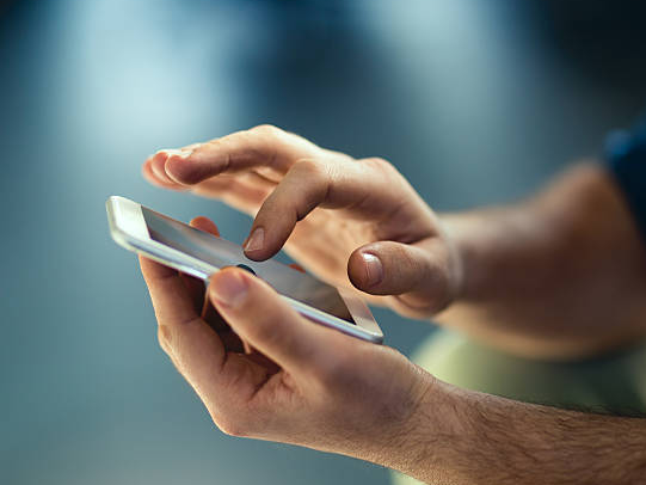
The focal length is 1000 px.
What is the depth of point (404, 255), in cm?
46.8
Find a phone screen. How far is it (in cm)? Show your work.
Position in the image: (235, 257)
Opposite edges: (142, 214), (352, 319)
Span in pixels = sqrt((352 - 142)**2 + (319 - 214)**2) = 235 px
Physical span ~ 10.4 cm
Depth = focal length * physical span / span in pixels = 1000 * 10.4 / 235 = 44.3 cm
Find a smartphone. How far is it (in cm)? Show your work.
Position in the image: (228, 253)
Opposite edges: (106, 213), (381, 332)
Span in pixels = sqrt((381 - 106)**2 + (332 - 213)**2) = 300 px
Physical span ~ 12.5 cm
Depth = focal length * physical span / span in pixels = 1000 * 12.5 / 300 = 41.7 cm
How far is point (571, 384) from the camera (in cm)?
57.8
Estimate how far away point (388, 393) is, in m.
0.395
